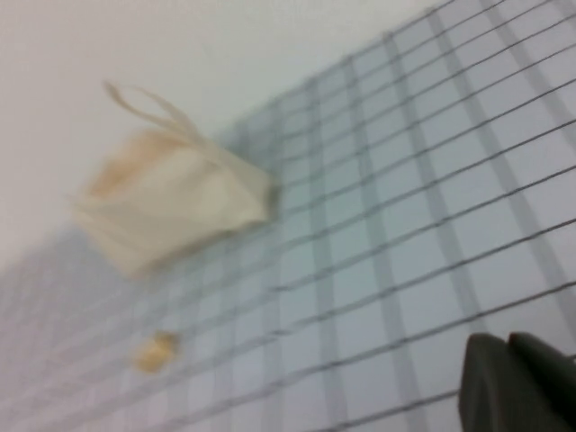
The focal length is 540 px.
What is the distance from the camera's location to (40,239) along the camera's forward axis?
31.84 inches

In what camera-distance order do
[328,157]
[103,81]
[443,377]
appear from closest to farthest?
[443,377], [328,157], [103,81]

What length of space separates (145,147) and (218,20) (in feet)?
0.551

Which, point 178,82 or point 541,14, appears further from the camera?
point 178,82

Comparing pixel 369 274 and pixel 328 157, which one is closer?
pixel 369 274

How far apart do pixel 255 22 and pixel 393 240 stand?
1.050ft

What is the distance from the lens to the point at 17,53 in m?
0.611

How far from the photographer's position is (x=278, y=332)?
1.317 ft

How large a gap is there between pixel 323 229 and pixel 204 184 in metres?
0.113

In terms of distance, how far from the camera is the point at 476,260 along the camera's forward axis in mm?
341

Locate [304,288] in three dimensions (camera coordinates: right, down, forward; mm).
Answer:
(14, 46, 415)

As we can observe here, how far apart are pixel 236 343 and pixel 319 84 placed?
0.318m

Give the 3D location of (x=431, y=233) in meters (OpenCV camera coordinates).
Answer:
(0.100, 0.004, 0.375)

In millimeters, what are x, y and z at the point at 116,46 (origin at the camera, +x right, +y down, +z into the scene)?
(-186, -199, 605)

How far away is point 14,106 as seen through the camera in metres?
0.658

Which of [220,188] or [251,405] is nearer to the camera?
[251,405]

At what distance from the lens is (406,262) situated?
1.221 ft

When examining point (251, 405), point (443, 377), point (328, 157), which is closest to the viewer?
point (443, 377)

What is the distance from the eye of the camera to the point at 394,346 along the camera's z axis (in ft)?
1.103

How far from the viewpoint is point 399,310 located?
35.1 centimetres

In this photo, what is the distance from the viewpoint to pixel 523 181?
360 mm

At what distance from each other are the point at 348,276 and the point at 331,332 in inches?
1.77

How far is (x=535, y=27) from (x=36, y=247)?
0.705 meters
